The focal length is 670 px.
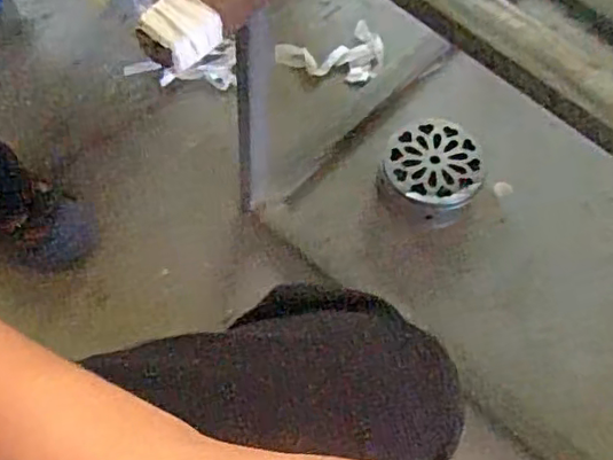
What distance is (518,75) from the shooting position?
0.450 meters

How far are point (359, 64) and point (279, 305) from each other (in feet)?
2.252

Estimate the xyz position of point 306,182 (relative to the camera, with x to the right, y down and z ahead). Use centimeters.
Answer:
(-0.1, -6.1, 94.2)

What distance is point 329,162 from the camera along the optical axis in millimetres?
960

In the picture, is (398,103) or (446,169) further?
(398,103)

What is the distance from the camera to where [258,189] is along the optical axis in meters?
0.875

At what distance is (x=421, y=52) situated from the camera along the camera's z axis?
103.9 cm

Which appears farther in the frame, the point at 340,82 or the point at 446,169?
the point at 340,82

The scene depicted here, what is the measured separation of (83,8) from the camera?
43.32 inches

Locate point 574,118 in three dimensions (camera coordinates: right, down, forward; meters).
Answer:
(0.172, -0.069, 0.448)

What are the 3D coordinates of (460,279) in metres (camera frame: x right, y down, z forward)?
(0.211, 0.071, 0.932)

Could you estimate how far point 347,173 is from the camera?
37.31 inches

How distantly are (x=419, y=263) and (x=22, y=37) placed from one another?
707mm

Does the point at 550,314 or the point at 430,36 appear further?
the point at 430,36

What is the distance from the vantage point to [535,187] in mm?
956

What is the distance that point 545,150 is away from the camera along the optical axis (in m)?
0.950

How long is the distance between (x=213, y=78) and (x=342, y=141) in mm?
211

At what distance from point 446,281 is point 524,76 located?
51.4cm

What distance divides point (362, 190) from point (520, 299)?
0.858 feet

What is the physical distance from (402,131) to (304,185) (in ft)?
0.509

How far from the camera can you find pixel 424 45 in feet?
3.415
